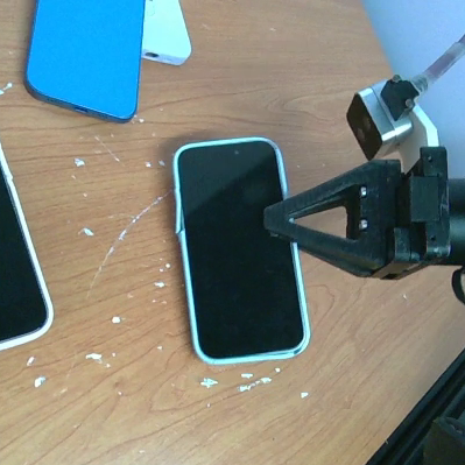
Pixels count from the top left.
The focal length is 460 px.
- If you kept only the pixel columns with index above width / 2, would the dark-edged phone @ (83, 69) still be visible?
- no
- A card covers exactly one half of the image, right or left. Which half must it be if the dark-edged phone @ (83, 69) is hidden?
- left
